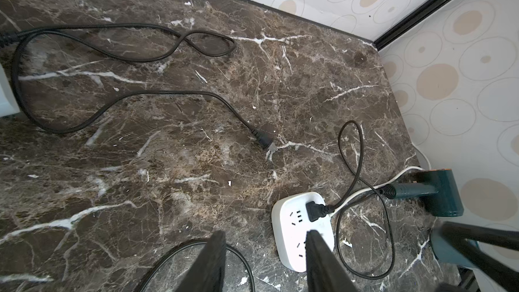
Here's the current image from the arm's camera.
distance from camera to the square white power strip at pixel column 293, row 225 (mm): 294
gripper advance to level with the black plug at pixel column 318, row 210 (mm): 159
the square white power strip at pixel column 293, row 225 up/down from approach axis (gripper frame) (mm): down: 163
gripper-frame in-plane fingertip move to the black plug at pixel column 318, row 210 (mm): right: 85 and down: 156
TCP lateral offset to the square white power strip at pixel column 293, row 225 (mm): right: 43
